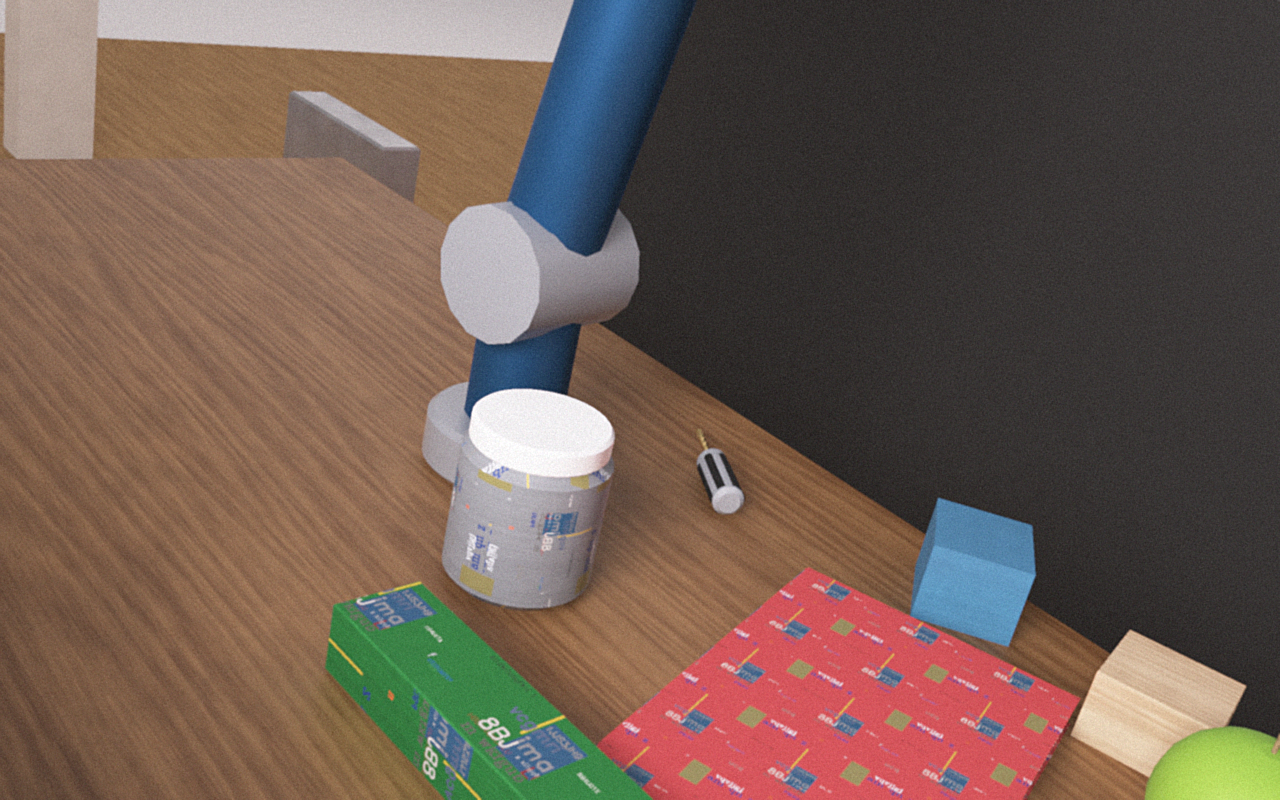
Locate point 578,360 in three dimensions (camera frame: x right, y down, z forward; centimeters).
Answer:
(-4.8, -3.1, 105.0)

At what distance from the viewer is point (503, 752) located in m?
0.56

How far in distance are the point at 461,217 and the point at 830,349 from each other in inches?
25.46

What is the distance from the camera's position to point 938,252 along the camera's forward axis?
1.24 m

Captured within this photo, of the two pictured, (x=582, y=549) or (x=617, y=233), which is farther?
(x=617, y=233)

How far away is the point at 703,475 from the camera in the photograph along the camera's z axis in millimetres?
885

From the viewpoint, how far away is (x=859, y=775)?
2.040ft

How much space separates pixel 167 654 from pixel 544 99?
1.171 feet

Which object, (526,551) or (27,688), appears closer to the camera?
(27,688)

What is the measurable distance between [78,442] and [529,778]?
394 millimetres

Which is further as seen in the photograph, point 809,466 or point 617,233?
point 809,466

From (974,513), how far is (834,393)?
538 mm

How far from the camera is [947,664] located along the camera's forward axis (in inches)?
28.52

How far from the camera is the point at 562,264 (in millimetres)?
769

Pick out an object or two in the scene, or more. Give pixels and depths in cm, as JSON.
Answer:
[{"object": "screwdriver", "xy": [718, 479], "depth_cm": 86.5}]

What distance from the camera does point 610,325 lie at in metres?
1.61

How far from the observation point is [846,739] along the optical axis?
2.115 ft

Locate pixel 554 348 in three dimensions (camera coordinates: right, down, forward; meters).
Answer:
(-0.052, -0.031, 0.809)
